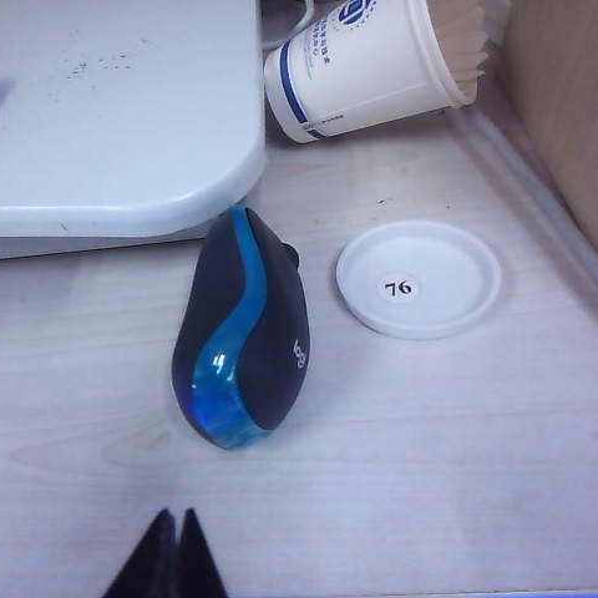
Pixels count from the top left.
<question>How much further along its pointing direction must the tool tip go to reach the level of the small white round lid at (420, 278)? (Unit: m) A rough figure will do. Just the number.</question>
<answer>0.16</answer>
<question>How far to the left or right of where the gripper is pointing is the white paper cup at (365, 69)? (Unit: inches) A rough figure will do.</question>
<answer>3 to the right</answer>
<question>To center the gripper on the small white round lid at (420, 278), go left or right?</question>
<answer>right</answer>
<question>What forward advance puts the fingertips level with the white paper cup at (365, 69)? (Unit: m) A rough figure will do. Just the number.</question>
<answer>0.23</answer>
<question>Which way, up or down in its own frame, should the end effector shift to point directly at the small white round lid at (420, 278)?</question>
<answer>down</answer>
